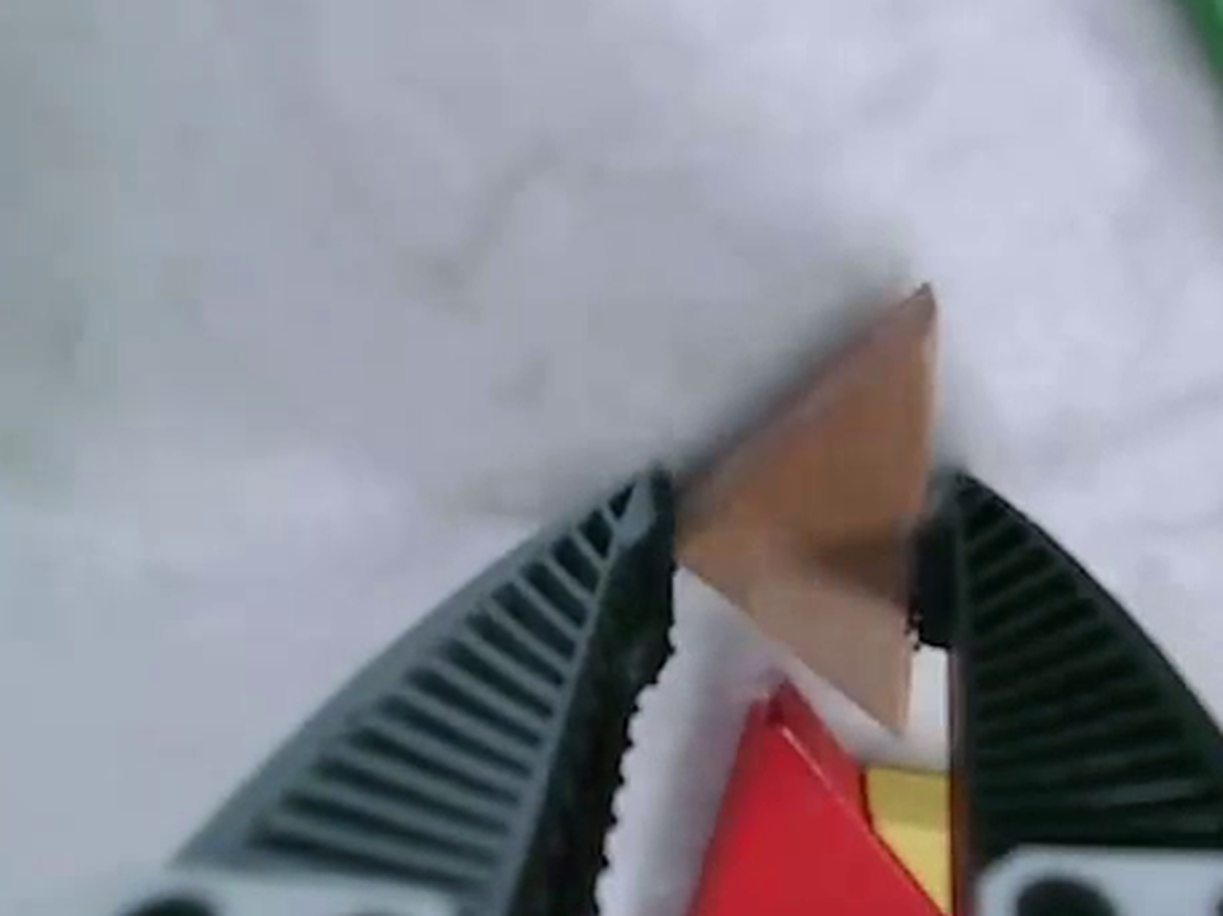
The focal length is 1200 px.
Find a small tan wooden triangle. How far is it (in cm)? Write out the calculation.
Position in the image: (842, 449)
Edges: (684, 483), (929, 509)
Span in the image = √((929 - 684)² + (509 - 483)²) = 246 px
Actual span ≈ 2.3 cm
Distance from the camera = focal length · actual span / span in the image = 1200 · 2.3 / 246 = 11.2 cm
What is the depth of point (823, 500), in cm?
11.1
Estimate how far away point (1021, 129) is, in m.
0.10
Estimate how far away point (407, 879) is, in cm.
8.0
